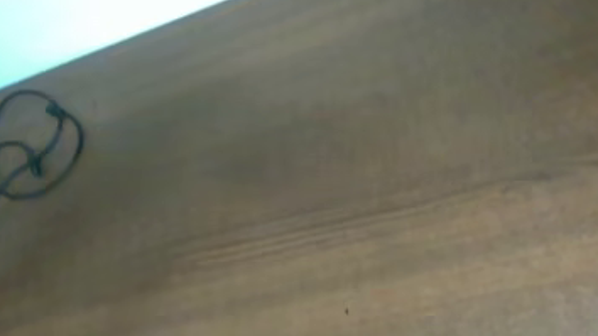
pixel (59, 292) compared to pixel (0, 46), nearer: pixel (59, 292)
